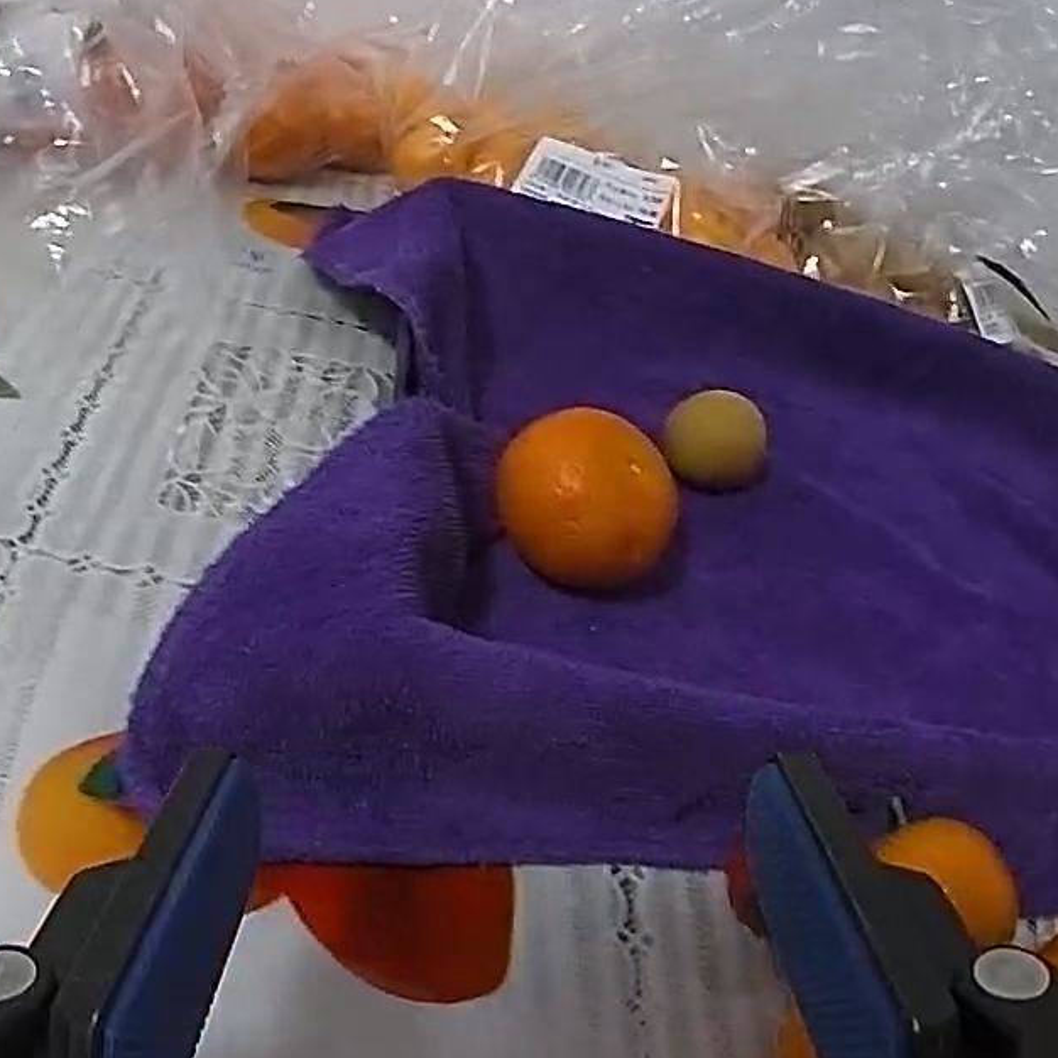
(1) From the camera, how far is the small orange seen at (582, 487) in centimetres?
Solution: Approximately 21.5 cm.
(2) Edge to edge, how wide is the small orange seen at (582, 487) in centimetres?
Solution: Approximately 3.7 cm.
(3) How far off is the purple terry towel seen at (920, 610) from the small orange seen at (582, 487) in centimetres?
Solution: Approximately 11.0 cm.
